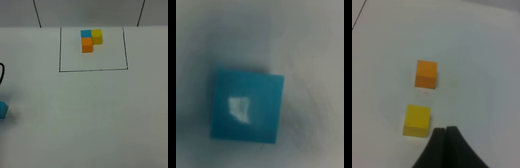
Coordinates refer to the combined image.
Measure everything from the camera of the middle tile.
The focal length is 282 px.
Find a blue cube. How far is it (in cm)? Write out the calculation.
Location: (247, 106)
Edges: (243, 140), (251, 72)
Apparent span = √((251 - 243)² + (140 - 72)²) = 68 px
Physical span ≈ 4.4 cm
Distance = focal length · physical span / apparent span = 282 · 4.4 / 68 = 18.2 cm
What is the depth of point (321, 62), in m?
0.219
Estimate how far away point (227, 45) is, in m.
0.215
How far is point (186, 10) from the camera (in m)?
0.211
